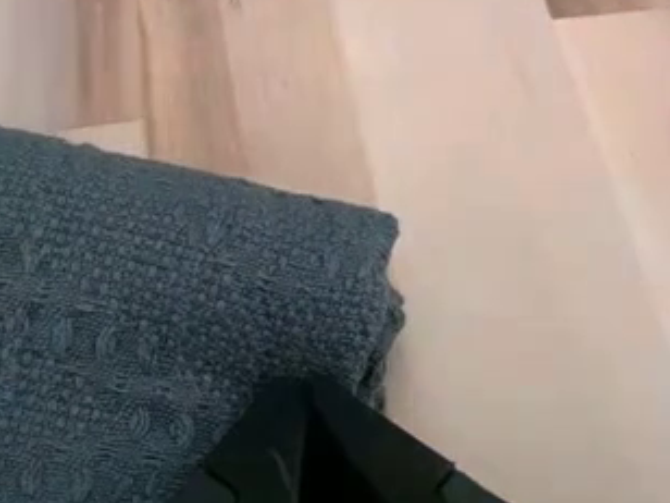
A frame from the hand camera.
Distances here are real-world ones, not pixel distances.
**How distant is the point at x=27, y=229 from the point at x=22, y=144? Tell me briefly.**
Roughly 1.5 cm.

**How distant is the point at x=203, y=427 from the point at x=103, y=458? Tell me briefly.**
Roughly 1.5 cm.

**How distant is the point at x=288, y=273 from the point at x=116, y=199? Tell me briefly.**
Roughly 3.0 cm.

**The point at x=116, y=199 — depth? Tell me briefly.**
10.9 cm, roughly.

**Range to the point at x=203, y=427? Tell me briefly.**
Roughly 9.9 cm.

